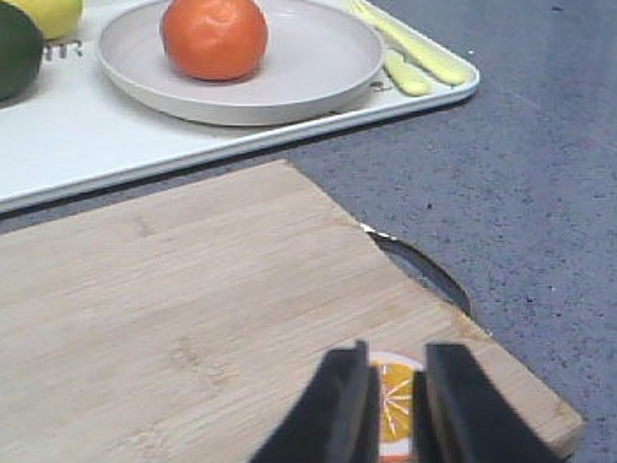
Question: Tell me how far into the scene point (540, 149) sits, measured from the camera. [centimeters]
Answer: ~56.0 cm.

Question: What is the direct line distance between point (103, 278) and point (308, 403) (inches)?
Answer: ~12.7 in.

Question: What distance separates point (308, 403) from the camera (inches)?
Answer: ~4.1 in.

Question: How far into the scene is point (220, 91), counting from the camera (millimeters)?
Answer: ~606 mm.

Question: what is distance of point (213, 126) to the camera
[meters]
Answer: ~0.564 m.

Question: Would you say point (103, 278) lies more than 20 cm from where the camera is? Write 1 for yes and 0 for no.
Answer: 1

